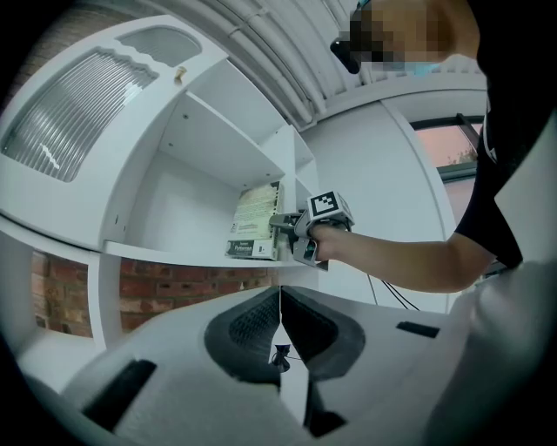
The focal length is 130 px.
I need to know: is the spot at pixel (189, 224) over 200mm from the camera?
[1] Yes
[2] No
[1]

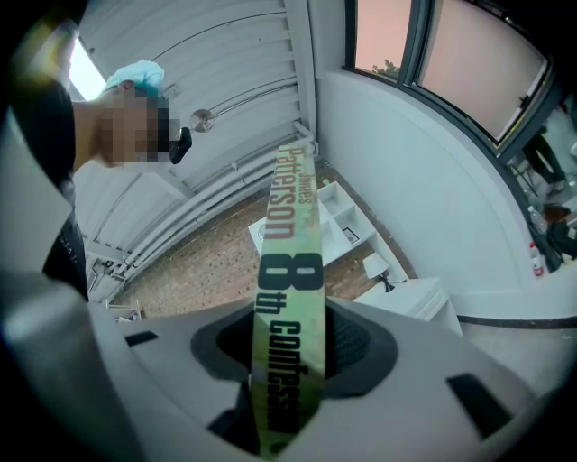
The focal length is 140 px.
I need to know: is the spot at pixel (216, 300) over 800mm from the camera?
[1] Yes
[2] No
[1]

